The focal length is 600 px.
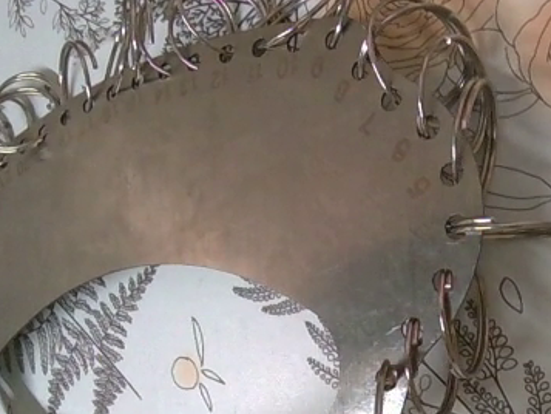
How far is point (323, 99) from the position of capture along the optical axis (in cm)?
12.8

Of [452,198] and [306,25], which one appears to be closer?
[452,198]

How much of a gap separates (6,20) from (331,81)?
124 millimetres

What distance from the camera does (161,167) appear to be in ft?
0.501

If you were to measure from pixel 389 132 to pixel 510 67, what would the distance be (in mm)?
26

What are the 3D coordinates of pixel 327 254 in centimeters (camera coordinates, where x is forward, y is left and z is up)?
(12.4, -1.1, -1.0)

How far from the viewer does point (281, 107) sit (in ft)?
0.440

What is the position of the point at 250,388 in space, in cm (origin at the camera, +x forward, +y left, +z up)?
(13.8, 0.6, -4.2)

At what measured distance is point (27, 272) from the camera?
17.9 cm

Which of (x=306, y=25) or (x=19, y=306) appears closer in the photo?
(x=306, y=25)

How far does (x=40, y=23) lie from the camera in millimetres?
196

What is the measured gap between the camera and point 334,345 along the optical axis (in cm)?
12.7

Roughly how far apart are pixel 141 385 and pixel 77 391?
0.076ft

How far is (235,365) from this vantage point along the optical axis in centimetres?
14.1

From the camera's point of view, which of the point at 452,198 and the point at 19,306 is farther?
the point at 19,306

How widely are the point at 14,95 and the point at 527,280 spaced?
0.161m

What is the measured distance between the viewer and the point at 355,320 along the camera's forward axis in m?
0.119

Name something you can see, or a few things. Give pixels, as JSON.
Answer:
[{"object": "keyring", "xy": [255, 190]}]
